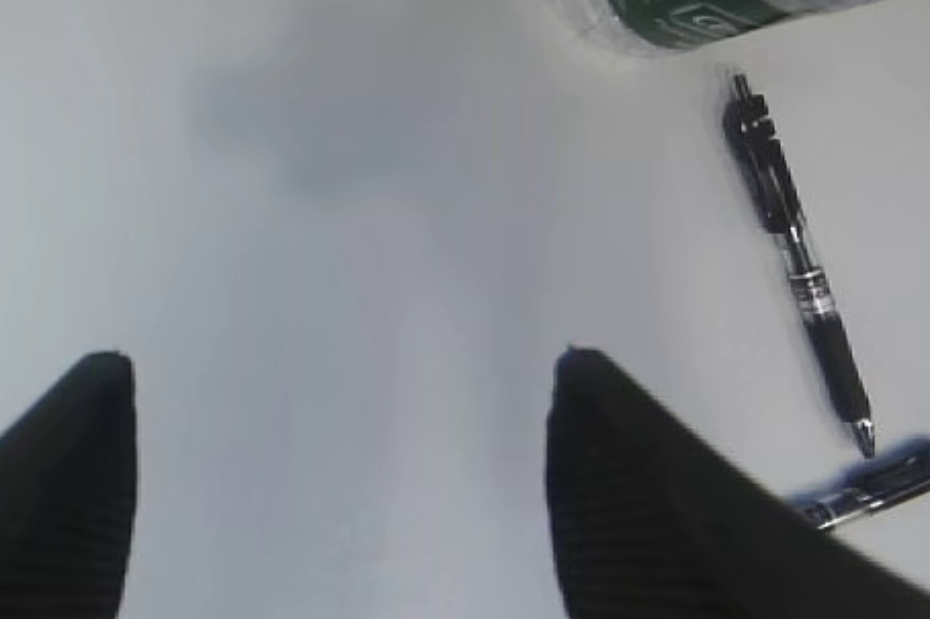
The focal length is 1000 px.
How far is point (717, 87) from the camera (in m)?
0.367
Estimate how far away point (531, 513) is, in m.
0.331
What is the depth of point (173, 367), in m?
0.297
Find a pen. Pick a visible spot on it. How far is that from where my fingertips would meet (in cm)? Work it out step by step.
Where the fingertips would meet: pixel (345, 426), depth ≈ 12.0 cm
Pen: pixel (750, 132), depth ≈ 36.1 cm
Ahead = object depth - fingertip depth = 36.1 - 12.0 = 24.1 cm
Right of the fingertips ≈ 14.9 cm
Down from the fingertips ≈ -4.2 cm
Straight-line distance = sqrt(ahead^2 + right^2 + down^2) = sqrt(24.1^2 + 14.9^2 + (-4.2)^2) = 28.6 cm
